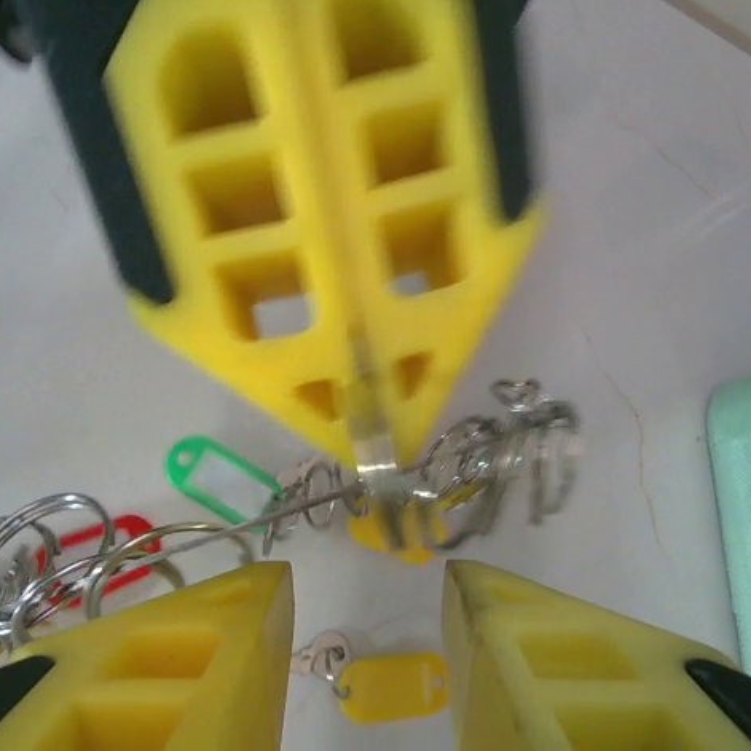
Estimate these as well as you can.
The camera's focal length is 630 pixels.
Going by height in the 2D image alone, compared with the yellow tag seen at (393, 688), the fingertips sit higher.
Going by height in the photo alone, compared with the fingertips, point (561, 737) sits lower.
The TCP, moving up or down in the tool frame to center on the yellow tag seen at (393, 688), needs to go 138 mm down.
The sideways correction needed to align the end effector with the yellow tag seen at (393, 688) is 10 mm to the right.
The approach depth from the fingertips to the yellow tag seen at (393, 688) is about 85 mm.
